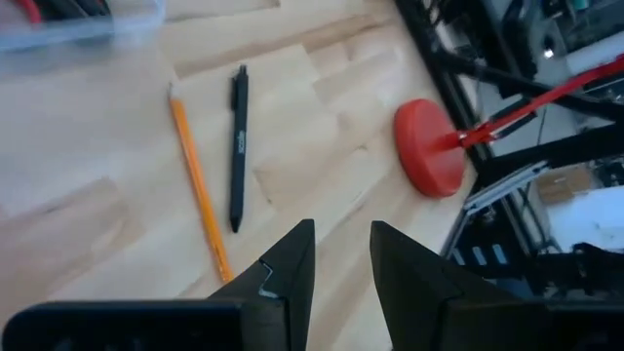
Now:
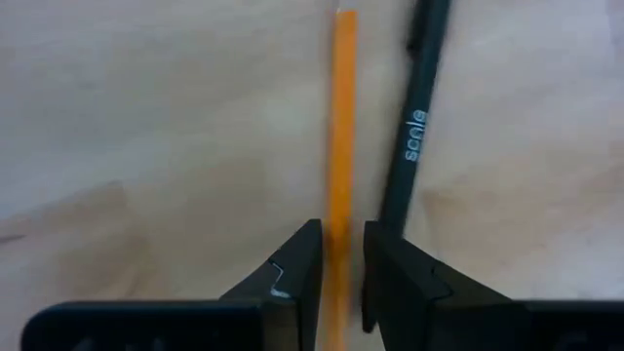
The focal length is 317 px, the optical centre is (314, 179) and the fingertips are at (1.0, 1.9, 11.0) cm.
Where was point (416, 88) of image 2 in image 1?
[238, 124]
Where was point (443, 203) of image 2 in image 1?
[262, 172]
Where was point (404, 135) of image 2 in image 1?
[237, 142]
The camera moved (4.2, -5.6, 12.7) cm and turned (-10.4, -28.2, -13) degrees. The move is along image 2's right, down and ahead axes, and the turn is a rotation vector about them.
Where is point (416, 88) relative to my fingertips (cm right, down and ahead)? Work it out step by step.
Same point in image 1: (238, 124)
Lens distortion: small
Corrected for the turn = (238, 124) rotated by (10.4, 28.2, 13) degrees = (419, 62)
Parallax in y = 62 - 88 = -26 px
Pixels from centre = 62 - 179 = -117 px
Depth = (focal length · move down - pixels from centre · move ahead) / parallax = (317 · (-5.6) - (-117) · 12.7) / (-26) = (-1775.2 - (-1485.9)) / (-26) = -289.3 / (-26) = 11.1 cm
Right of the camera = (x - centre x) · depth / focal length = (416 - 314) · 11.1 / 317 = 3.6 cm
Down from the camera = (y - centre y) · depth / focal length = (88 - 179) · 11.1 / 317 = -3.2 cm
Offset = (right, down, depth) - fingertips = (3.6, -3.2, 11.1) - (1.0, 1.9, 11.0) = (2.6, -5.1, 0.1) cm
Between the fingers? no
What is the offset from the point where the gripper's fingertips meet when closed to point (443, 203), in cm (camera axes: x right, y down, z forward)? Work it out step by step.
Same point in image 1: (262, 172)
Lens distortion: small
Corrected for the turn = (262, 172) rotated by (10.4, 28.2, 13) degrees = (432, 118)
Parallax in y = 118 - 203 = -85 px
Pixels from centre = 118 - 179 = -61 px
Depth = (focal length · move down - pixels from centre · move ahead) / parallax = (317 · (-5.6) - (-61) · 12.7) / (-85) = (-1775.2 - (-774.7)) / (-85) = -1000.5 / (-85) = 11.8 cm
Right of the camera = (x - centre x) · depth / focal length = (443 - 314) · 11.8 / 317 = 4.8 cm
Down from the camera = (y - centre y) · depth / focal length = (203 - 179) · 11.8 / 317 = 0.9 cm
Offset = (right, down, depth) - fingertips = (4.8, 0.9, 11.8) - (1.0, 1.9, 11.0) = (3.8, -1.0, 0.8) cm
Between the fingers? maybe
